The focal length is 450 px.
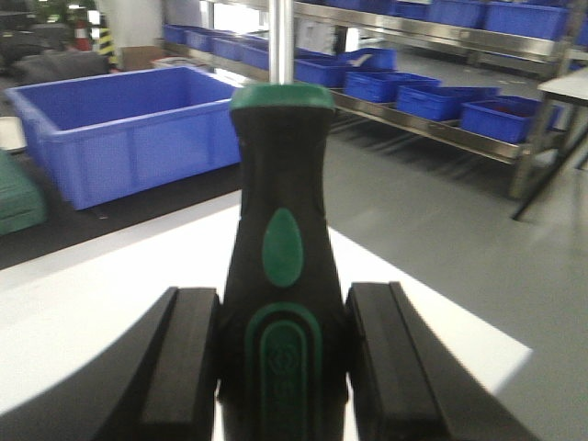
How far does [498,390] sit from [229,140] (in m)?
0.74

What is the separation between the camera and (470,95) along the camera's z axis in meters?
3.01

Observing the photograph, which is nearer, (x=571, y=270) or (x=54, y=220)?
(x=54, y=220)

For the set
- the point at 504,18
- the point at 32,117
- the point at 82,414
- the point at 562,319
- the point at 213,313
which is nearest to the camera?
the point at 82,414

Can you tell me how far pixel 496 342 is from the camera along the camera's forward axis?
71.0 centimetres

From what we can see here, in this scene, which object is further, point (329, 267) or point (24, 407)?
point (329, 267)

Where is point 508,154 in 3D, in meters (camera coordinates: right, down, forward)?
(1.202, -0.249, 2.447)

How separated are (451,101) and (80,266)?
2.49m

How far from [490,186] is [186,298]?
300.4 centimetres

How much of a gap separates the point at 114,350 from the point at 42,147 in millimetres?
996

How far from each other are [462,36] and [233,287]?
2664 millimetres

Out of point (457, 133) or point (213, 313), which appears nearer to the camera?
point (213, 313)

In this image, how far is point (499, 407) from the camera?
0.07m

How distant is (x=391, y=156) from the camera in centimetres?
316.7

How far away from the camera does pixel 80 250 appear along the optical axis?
0.86 metres

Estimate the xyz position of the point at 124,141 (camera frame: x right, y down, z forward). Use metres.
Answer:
(-0.317, -0.118, 0.905)

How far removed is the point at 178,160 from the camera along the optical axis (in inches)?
39.82

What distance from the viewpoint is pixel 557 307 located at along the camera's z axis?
72.87 inches

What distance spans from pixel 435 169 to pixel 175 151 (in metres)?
2.36

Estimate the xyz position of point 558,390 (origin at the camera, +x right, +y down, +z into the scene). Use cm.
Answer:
(89.9, 62.0, 149.6)

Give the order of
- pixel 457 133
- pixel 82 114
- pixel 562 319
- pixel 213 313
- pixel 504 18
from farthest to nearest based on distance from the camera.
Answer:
pixel 457 133, pixel 504 18, pixel 562 319, pixel 82 114, pixel 213 313

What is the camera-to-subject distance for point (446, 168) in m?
3.02

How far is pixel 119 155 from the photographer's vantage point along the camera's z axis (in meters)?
0.91
